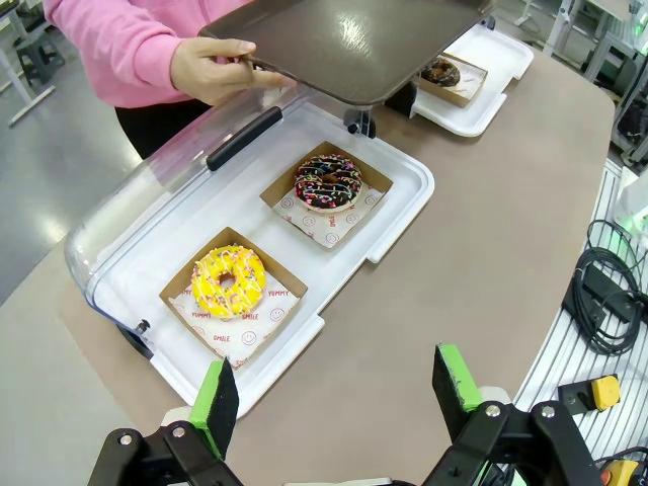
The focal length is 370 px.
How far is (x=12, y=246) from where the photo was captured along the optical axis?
1.499 m

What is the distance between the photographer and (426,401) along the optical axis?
0.400 m

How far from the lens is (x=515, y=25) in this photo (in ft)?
8.060

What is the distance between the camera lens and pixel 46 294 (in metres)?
1.342

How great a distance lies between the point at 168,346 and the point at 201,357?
1.77 inches

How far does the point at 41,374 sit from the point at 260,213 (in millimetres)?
1419

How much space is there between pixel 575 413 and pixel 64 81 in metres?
3.527

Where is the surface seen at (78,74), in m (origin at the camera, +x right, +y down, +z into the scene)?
(-1.996, -1.415, 2.268)

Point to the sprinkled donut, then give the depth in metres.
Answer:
[326,182], 0.497 metres

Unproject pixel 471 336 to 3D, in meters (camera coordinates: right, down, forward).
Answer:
(0.190, 0.114, 0.436)

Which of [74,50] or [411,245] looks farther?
[74,50]

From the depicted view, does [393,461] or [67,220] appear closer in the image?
[393,461]

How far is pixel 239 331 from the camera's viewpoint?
432mm

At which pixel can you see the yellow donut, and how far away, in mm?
(228,282), 440 mm

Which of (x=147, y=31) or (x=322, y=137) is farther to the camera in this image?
(x=322, y=137)

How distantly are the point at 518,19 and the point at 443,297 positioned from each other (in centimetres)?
332.8

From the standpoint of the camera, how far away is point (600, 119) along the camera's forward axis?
2.148 feet

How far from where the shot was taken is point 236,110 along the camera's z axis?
0.355 metres

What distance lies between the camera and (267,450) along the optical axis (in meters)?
0.374
